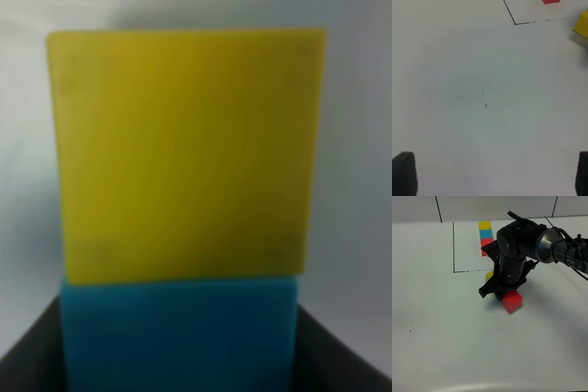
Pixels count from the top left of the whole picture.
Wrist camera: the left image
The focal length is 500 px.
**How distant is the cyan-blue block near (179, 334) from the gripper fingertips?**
~2.2 centimetres

